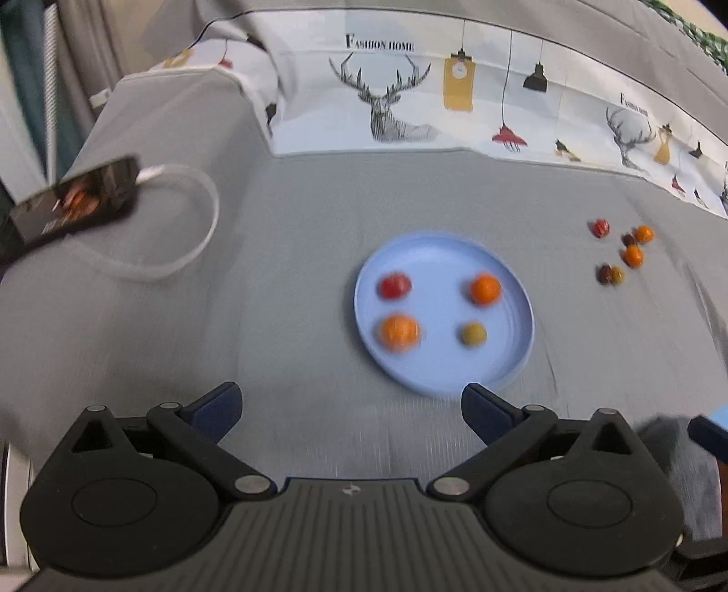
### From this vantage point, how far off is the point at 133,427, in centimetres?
8.0 cm.

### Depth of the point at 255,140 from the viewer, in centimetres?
Its depth is about 43.4 cm.

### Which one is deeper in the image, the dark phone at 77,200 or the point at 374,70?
The point at 374,70 is the more distant one.

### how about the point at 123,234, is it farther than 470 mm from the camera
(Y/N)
N

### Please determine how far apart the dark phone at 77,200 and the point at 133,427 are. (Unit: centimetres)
24.2 cm

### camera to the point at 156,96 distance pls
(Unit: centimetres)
I'd say 30.8 cm.

